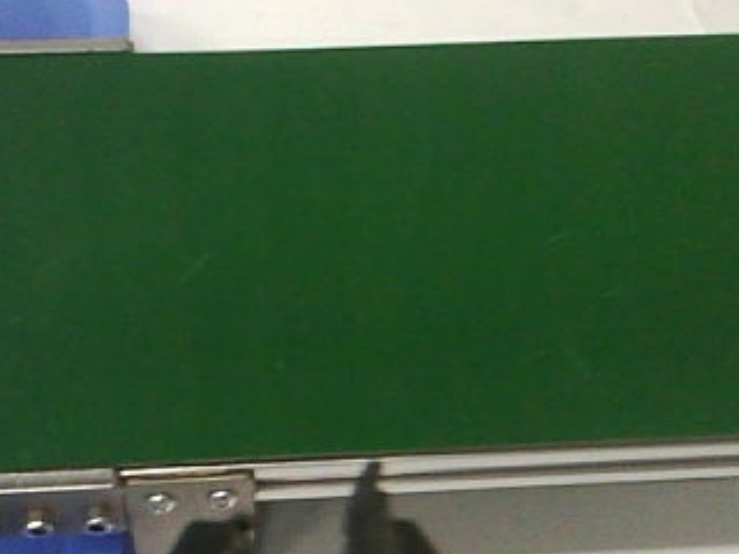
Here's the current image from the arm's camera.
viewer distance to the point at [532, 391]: 11.9 inches
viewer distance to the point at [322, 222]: 13.0 inches
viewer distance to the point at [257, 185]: 13.2 inches
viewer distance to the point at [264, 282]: 12.4 inches
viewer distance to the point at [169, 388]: 11.5 inches
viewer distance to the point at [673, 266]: 13.0 inches
